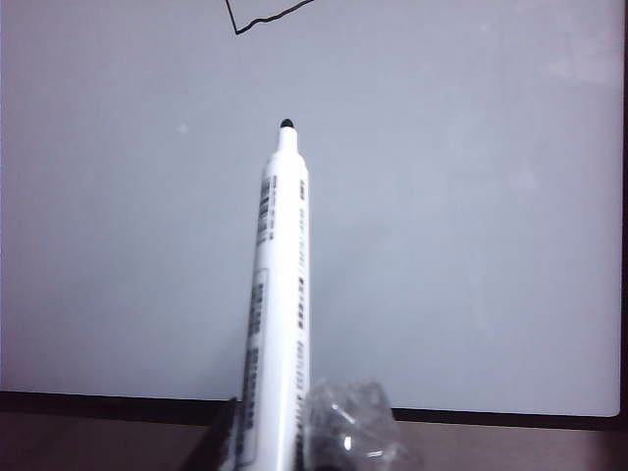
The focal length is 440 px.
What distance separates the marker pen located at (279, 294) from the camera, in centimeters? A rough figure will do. 11 centimeters
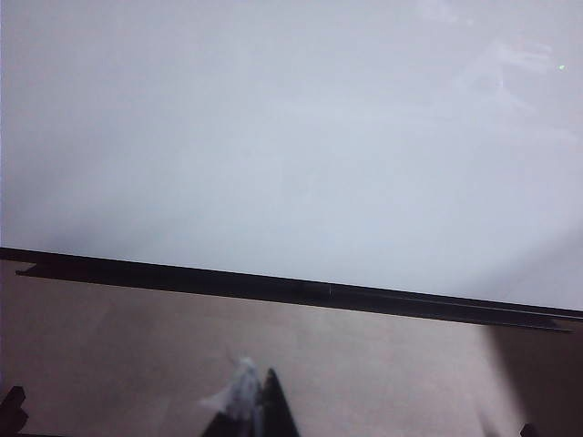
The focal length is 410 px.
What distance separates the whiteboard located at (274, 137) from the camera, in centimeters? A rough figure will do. 40 centimeters
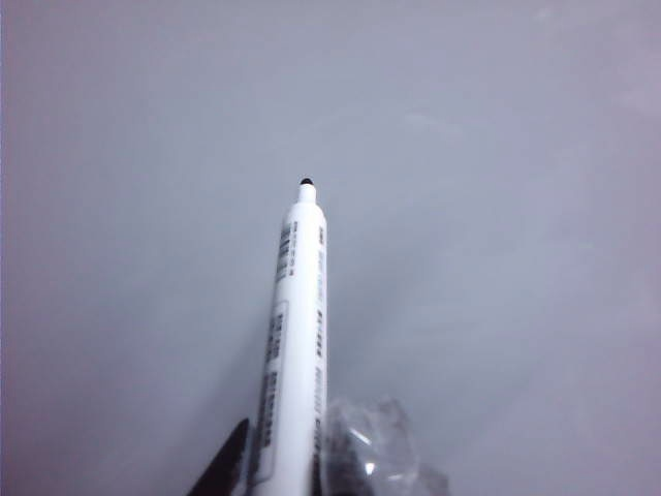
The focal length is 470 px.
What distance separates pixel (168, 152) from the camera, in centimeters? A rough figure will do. 28 centimeters
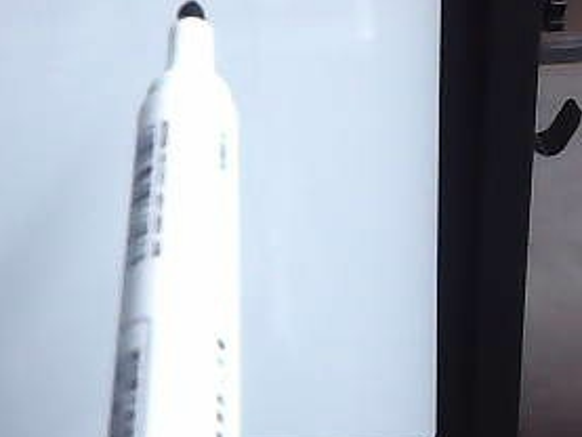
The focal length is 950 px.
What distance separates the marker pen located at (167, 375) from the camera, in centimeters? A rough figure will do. 11 centimeters
